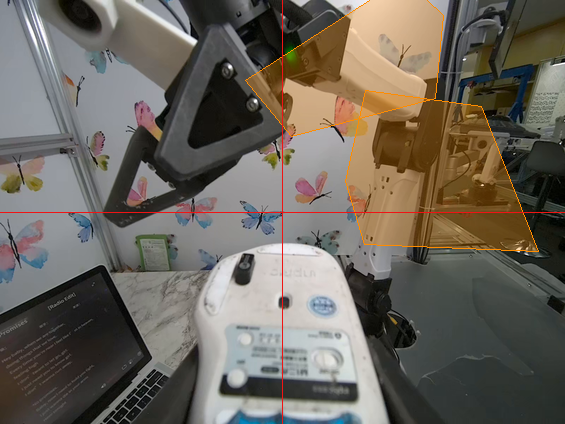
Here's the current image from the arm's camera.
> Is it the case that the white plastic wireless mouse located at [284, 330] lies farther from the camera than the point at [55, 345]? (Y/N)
N
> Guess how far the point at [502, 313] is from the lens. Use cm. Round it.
roughly 56 cm
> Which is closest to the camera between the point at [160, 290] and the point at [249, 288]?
the point at [249, 288]
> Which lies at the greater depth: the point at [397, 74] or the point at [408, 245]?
the point at [408, 245]
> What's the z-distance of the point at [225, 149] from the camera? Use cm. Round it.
roughly 11 cm
